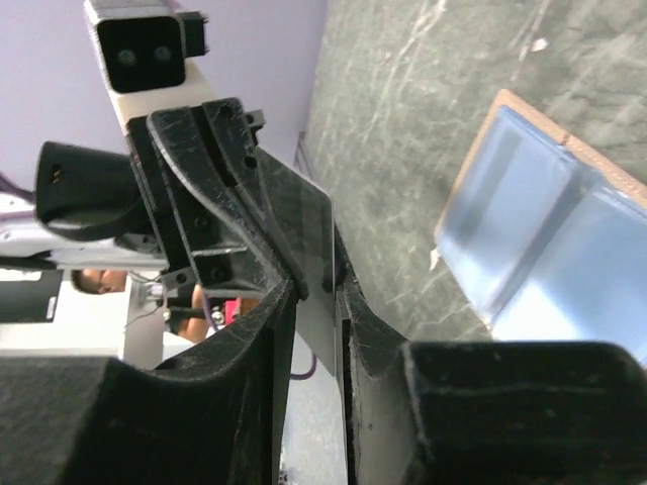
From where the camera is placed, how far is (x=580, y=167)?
16.9cm

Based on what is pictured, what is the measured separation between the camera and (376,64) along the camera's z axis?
1.332ft

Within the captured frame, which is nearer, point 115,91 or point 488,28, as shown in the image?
point 115,91

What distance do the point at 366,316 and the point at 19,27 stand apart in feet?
2.339

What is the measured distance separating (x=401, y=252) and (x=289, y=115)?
483mm

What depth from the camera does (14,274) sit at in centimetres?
94.9

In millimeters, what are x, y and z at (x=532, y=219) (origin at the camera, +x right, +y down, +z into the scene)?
(96, -10, 189)

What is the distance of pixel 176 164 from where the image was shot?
197 millimetres

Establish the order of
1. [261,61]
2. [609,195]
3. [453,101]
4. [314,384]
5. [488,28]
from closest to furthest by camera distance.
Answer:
[609,195]
[488,28]
[453,101]
[314,384]
[261,61]

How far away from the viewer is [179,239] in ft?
0.736

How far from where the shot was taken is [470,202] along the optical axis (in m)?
0.229

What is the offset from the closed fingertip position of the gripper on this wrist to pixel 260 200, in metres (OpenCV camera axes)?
(-0.031, -0.036, 0.043)

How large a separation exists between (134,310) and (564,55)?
108.7 centimetres

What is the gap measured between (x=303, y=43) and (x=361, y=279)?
447 mm

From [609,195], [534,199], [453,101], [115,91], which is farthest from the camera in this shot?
[453,101]

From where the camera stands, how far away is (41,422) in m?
0.030

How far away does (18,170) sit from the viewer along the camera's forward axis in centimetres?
68.1

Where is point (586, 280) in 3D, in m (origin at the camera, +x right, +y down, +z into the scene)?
(0.104, 0.016, 0.159)

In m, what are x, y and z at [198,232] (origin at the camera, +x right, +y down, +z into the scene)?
(-0.072, -0.004, 0.215)

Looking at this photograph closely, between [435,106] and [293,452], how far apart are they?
0.592 metres

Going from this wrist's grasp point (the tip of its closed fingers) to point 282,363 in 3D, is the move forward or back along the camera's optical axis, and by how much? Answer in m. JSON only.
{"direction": "back", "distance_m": 0.045}

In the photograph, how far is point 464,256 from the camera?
0.229m

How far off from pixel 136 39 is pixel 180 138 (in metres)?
0.054

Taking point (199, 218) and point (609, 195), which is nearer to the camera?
point (609, 195)

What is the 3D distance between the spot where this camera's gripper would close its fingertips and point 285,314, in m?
0.038

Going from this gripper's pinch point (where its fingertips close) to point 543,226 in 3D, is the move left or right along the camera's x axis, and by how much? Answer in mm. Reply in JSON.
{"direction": "right", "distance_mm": 102}

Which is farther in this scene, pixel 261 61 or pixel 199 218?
pixel 261 61
